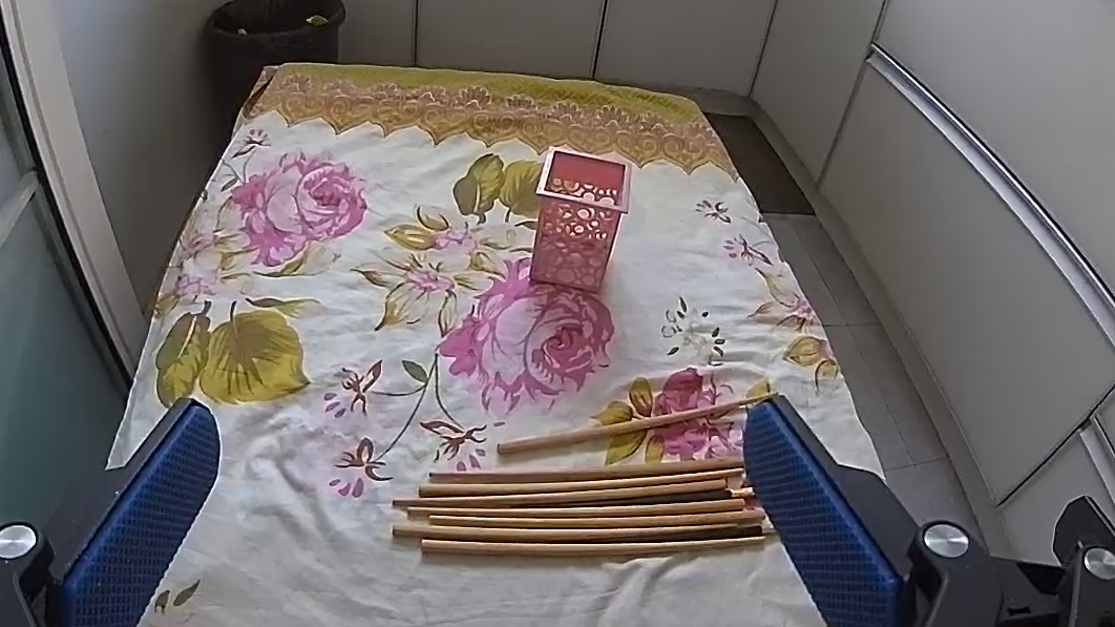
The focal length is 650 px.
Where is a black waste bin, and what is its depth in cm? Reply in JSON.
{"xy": [276, 44], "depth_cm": 103.5}
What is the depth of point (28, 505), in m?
0.42
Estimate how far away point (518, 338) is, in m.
0.54
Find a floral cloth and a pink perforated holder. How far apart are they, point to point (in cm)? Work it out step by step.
Floral cloth: at (318, 338), depth ≈ 52.0 cm
Pink perforated holder: at (581, 217), depth ≈ 54.4 cm
Difference in the image plane ≈ 24.1 cm
Depth difference = 54.4 − 52.0 = 2.4 cm
Total distance = √(difference in the image plane² + depth difference²) = √(24.1² + 2.4²) = 24.2 cm
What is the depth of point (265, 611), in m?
0.33
